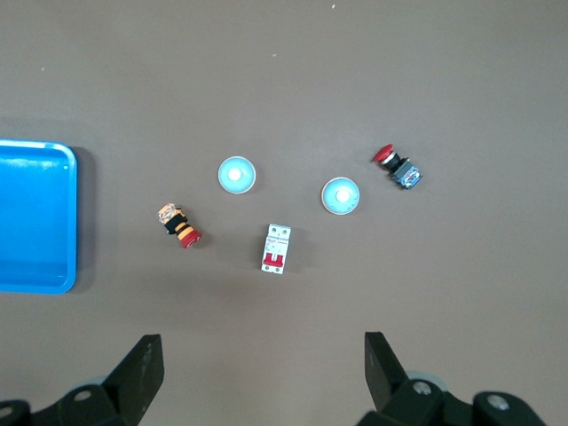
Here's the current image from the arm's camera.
measured depth of the white circuit breaker:
0.562 m
the white circuit breaker end-to-end length:
0.076 m
the tray distance from viewpoint:
0.604 m
grip width for the white circuit breaker:
0.037 m
the light blue dome bell @ (237, 173) width across:
0.060 m
